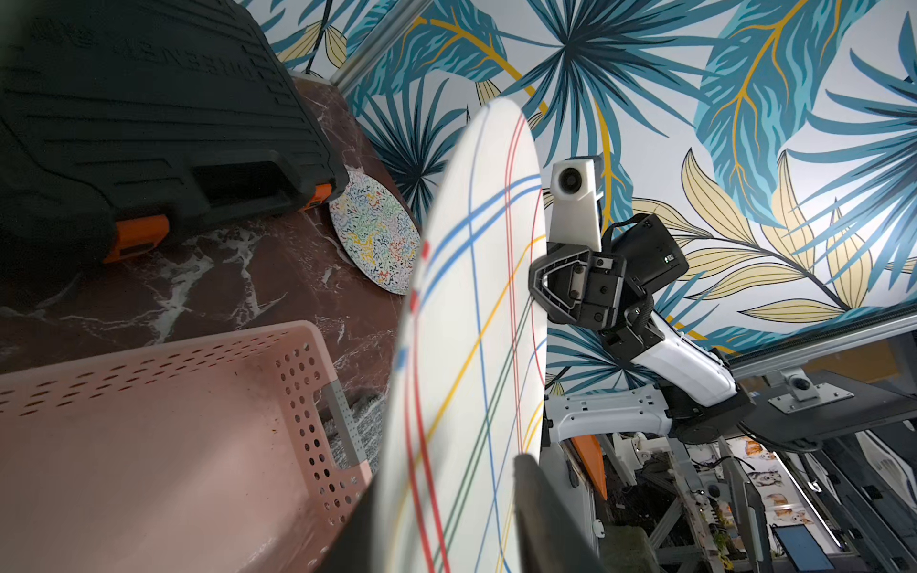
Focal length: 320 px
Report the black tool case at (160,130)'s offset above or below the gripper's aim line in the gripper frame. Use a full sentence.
To line the gripper up with the black tool case at (160,130) in its own frame, it must move 7.5 cm up.
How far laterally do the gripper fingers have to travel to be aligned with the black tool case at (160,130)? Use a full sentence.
To line the gripper up with the black tool case at (160,130), it needs to move 26.8 cm to the left.
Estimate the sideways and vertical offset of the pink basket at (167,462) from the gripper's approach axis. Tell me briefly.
It's 23.7 cm to the left and 15.1 cm down.
